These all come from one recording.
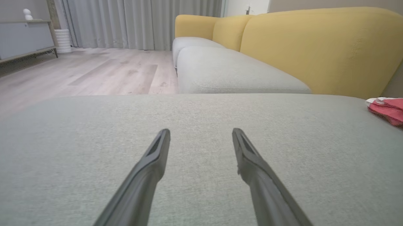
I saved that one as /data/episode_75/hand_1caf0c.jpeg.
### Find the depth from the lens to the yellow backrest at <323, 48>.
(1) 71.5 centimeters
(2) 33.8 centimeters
1

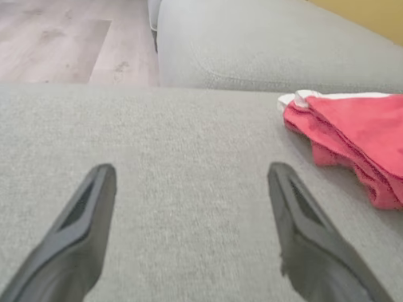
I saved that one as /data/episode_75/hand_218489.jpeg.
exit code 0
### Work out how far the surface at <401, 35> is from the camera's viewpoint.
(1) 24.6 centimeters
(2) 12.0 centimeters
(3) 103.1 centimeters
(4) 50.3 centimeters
3

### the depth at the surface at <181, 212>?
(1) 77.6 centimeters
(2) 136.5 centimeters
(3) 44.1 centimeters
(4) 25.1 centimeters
4

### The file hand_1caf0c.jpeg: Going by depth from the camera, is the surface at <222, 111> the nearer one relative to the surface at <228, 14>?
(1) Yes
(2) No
1

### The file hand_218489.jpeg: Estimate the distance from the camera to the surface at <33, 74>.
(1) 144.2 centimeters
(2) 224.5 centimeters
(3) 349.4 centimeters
1

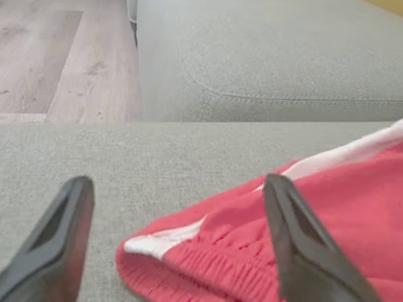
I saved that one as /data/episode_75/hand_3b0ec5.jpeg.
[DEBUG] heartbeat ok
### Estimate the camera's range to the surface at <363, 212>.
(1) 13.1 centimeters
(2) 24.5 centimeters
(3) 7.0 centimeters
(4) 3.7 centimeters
2

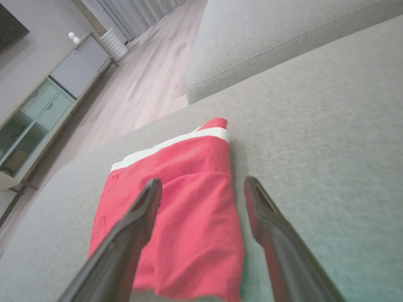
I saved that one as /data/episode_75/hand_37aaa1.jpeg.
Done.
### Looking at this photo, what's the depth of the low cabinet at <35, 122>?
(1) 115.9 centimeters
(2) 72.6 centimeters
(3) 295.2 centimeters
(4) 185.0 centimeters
4

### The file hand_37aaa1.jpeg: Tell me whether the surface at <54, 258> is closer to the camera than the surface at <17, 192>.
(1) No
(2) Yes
2

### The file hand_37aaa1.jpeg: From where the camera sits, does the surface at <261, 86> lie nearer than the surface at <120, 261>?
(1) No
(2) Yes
1

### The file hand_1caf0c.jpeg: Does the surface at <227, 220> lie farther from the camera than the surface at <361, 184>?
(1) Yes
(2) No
2

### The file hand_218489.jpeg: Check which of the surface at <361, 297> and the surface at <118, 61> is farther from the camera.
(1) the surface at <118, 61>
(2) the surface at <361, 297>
1

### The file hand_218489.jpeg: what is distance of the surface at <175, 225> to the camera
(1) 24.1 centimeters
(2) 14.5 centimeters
1

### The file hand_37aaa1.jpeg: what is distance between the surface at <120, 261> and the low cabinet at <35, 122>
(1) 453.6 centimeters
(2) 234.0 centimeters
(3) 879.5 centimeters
2

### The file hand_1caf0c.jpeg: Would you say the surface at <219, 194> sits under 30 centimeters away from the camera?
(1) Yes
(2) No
1

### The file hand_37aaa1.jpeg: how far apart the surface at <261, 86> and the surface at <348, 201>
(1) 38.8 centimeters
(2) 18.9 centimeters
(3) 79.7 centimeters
2

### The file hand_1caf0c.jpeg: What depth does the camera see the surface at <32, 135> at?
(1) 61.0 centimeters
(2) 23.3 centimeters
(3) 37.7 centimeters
2

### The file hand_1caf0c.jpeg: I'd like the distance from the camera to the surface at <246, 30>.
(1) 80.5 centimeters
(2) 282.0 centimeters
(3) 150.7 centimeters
3

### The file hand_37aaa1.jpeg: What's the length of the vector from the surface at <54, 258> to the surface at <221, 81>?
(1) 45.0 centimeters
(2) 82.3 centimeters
1

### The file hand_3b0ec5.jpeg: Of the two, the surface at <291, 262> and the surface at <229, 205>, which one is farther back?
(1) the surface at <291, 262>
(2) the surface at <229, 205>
2

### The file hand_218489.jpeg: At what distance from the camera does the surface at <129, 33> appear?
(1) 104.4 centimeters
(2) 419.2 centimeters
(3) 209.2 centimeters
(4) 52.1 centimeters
3

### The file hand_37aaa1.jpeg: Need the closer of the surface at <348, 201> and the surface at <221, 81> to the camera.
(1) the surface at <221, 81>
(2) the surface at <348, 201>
2

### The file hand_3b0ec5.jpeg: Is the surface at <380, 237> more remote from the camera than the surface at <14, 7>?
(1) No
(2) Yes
1

